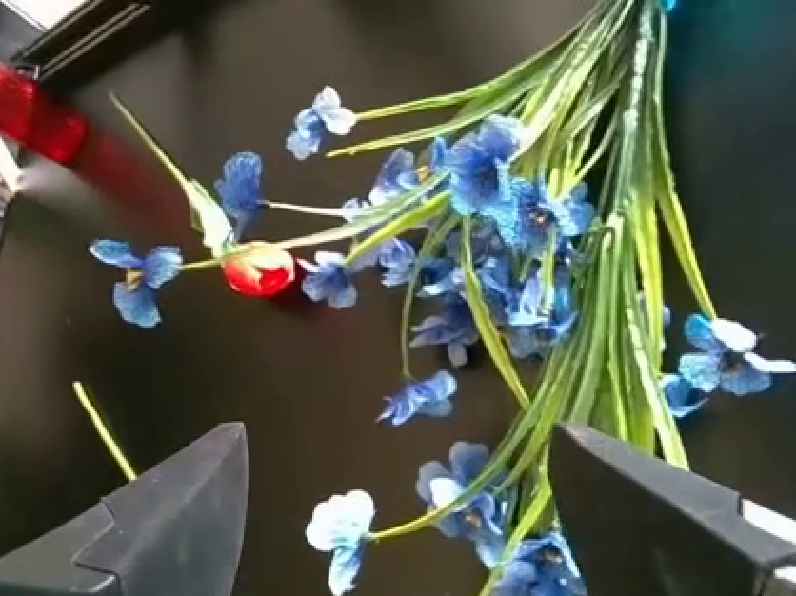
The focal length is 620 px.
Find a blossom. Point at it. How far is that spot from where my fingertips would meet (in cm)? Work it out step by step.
Where the fingertips would meet: at (414, 447), depth ~ 10.9 cm
Blossom: at (726, 368), depth ~ 23.3 cm
Forward = object depth - fingertip depth = 23.3 - 10.9 = 12.4 cm
Right of the fingertips ~ 13.0 cm
Down from the fingertips ~ -0.9 cm
Straight-line distance = sqrt(forward**2 + right**2 + down**2) = sqrt(12.4**2 + 13.0**2 + (-0.9)**2) = 18.0 cm
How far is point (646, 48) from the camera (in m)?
0.268
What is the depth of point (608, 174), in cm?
26.5
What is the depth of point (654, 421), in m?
0.225
